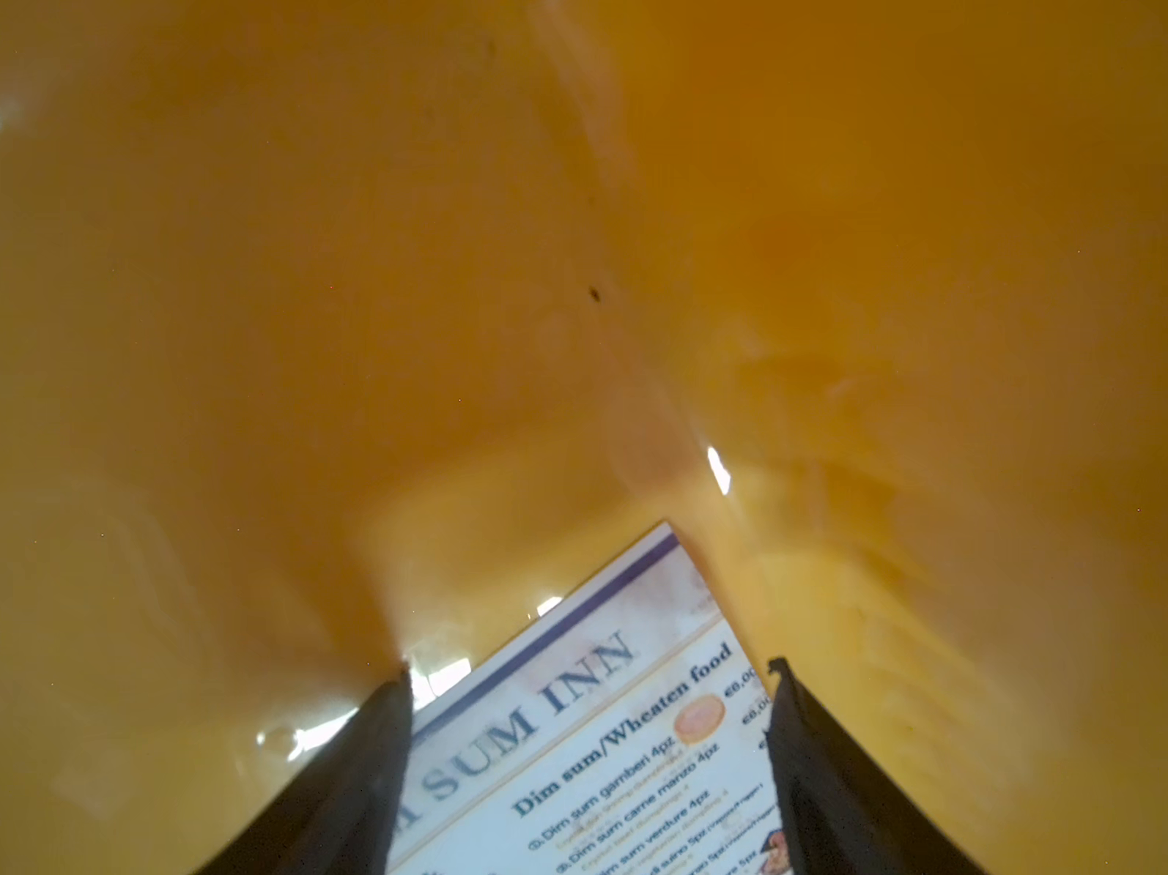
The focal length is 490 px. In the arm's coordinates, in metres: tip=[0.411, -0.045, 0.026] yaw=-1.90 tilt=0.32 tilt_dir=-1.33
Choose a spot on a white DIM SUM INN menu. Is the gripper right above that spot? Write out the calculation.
White DIM SUM INN menu: at (592, 764)
Where the gripper would land: (574, 664)
Offset right in the picture ≈ 0.005 m
Offset up in the picture ≈ -0.027 m
Picture right, in the arm's axes = (cos(yaw), sin(yaw)) = (cos(-1.90), sin(-1.90)) = (-0.323, -0.946)
Picture up, in the arm's axes = (-sin(yaw), cos(yaw)) = (0.946, -0.323)
Move = offset right × picture right + offset up × picture up = 0.005 × (-0.323, -0.946) + (-0.027) × (0.946, -0.323) = (-0.027, 0.004) m
Goal = tip + move = (0.411, -0.045) + (-0.027, 0.004) = (0.384, -0.041) m
Length of the move = √((-0.027)² + 0.004²) = 0.027 m
Lined up (within 0.02 m)? 0.027 ≥ 0.02, so no
